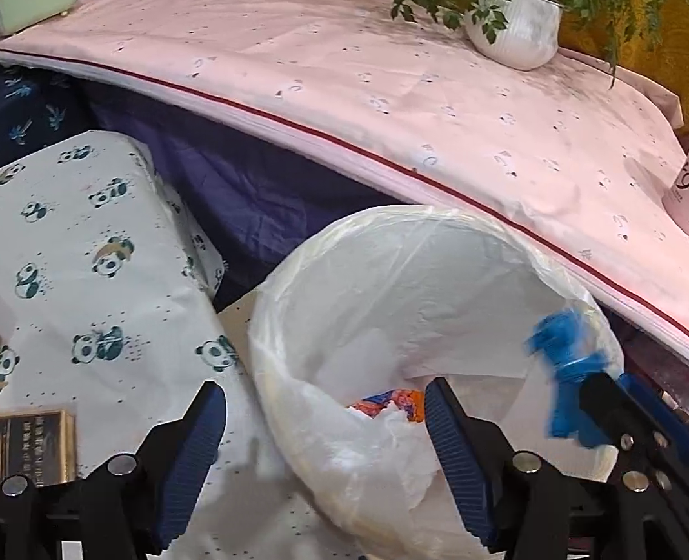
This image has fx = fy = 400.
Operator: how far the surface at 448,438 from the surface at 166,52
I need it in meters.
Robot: approx 0.457 meters
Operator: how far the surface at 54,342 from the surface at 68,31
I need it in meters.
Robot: approx 0.587 meters
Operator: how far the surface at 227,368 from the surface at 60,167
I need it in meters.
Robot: approx 0.268 meters
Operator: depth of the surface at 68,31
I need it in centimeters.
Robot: Its depth is about 44.2 centimeters.
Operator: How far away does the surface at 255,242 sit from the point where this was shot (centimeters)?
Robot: I'd estimate 70.7 centimeters.
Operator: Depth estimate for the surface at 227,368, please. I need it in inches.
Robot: Its depth is about 8.4 inches.
